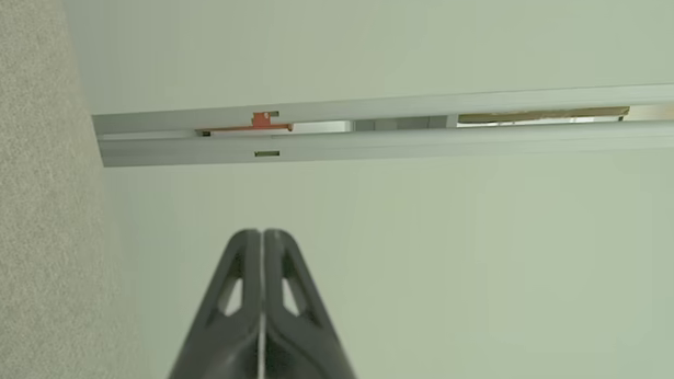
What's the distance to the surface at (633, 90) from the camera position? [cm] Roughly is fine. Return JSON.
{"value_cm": 77}
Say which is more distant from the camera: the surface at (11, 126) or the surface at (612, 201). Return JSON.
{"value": "surface at (612, 201)"}
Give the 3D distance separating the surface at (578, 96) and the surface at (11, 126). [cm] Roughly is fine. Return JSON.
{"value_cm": 70}
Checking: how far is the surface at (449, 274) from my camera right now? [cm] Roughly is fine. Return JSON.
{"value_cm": 88}
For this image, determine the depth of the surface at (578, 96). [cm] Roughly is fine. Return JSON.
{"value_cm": 76}
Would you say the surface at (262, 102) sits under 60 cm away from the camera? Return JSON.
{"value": false}
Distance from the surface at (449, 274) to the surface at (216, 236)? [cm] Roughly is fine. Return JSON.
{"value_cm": 37}
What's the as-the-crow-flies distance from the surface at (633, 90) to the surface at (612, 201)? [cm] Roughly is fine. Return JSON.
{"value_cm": 16}
